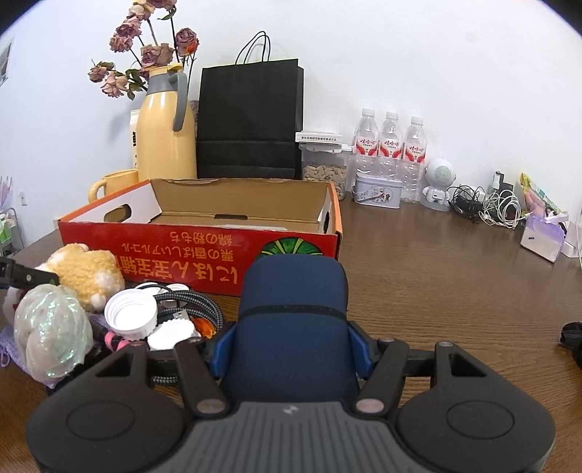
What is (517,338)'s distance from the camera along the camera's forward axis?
0.197 metres

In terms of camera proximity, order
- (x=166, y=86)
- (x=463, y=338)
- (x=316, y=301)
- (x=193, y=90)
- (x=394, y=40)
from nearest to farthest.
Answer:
(x=316, y=301) < (x=463, y=338) < (x=166, y=86) < (x=394, y=40) < (x=193, y=90)

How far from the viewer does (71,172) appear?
82.6 centimetres

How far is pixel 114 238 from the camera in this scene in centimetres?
23.2

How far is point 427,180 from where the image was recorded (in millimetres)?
618

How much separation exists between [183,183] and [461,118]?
704 millimetres

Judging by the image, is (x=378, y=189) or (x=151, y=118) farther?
(x=378, y=189)

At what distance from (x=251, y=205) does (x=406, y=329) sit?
31.6 centimetres

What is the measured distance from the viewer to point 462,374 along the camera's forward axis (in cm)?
7.2

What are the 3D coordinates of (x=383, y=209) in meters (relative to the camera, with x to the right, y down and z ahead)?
(0.200, -0.116, 0.559)

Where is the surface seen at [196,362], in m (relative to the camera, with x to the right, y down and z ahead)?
(-0.030, 0.031, 0.077)

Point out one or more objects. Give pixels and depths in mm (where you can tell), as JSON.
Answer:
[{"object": "dark blue soft case", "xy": [291, 320], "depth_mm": 117}, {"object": "black paper bag", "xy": [251, 120], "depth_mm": 564}, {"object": "tin", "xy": [378, 189], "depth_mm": 562}, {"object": "plush", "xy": [87, 273], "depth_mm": 174}, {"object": "braided cable", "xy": [196, 302]}, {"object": "iridescent wrapped ball", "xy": [50, 331]}]

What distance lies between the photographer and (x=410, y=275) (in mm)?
306

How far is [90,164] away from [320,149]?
90.3 centimetres

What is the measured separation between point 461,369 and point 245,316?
94mm

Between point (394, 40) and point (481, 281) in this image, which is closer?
point (481, 281)

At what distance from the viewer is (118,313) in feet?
0.535

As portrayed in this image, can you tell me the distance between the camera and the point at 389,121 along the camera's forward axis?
23.13 inches
